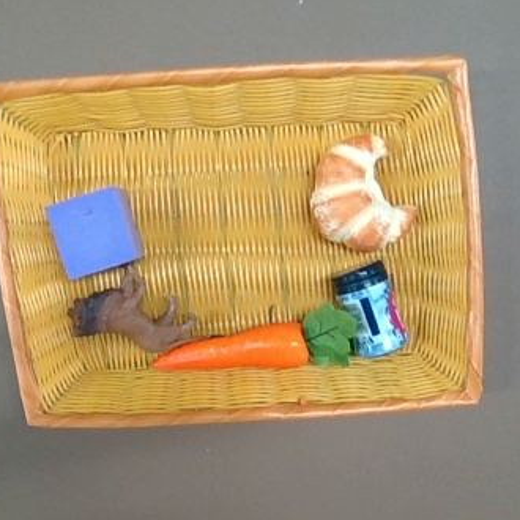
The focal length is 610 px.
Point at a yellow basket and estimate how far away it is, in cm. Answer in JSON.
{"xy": [215, 150], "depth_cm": 54.4}
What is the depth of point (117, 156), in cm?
54.3
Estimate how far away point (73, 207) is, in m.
0.494
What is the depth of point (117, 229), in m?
0.497
